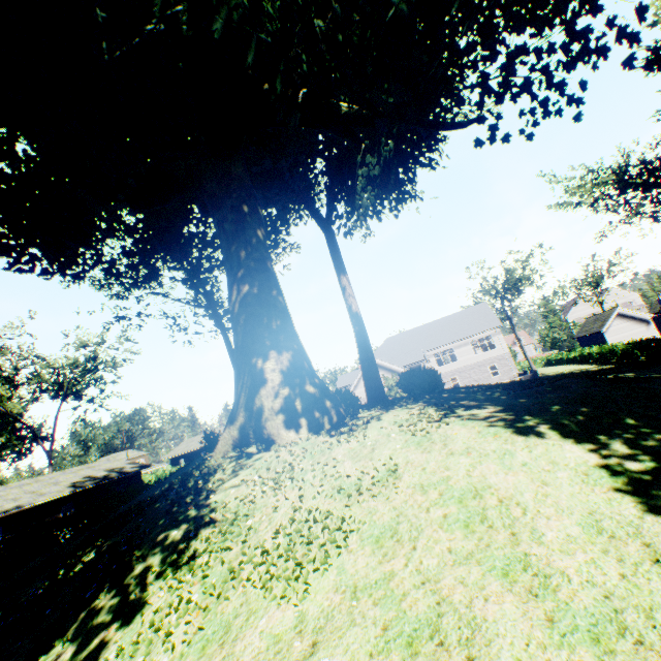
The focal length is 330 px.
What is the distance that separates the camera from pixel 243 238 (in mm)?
10938

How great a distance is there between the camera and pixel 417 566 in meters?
3.95

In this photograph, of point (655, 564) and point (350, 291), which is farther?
point (350, 291)

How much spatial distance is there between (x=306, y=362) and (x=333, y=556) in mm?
6790

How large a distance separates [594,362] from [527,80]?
4101 cm

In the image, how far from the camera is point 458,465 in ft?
19.0

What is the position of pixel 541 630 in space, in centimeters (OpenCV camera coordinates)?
(180, 256, 282)

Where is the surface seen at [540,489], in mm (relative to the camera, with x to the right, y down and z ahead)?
(3070, 2316, 4828)

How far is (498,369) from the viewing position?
42.5 meters

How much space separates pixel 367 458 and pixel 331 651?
3.88m

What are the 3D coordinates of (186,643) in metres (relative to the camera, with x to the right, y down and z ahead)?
(-1.75, 3.82, 4.02)

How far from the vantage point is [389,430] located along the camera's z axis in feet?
26.7

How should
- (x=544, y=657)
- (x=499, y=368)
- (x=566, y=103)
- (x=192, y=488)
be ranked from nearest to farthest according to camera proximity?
(x=544, y=657) → (x=192, y=488) → (x=566, y=103) → (x=499, y=368)

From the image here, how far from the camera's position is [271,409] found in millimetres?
9766

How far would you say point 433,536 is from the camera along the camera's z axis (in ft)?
14.4

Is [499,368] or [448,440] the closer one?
[448,440]

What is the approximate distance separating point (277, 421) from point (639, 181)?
1248 inches

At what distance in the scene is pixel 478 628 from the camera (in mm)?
2977

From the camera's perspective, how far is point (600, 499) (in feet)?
14.3

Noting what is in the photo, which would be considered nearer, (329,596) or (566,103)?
(329,596)

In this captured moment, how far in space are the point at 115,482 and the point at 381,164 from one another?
3808cm

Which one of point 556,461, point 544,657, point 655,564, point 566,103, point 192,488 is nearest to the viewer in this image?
point 544,657

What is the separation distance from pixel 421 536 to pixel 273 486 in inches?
139
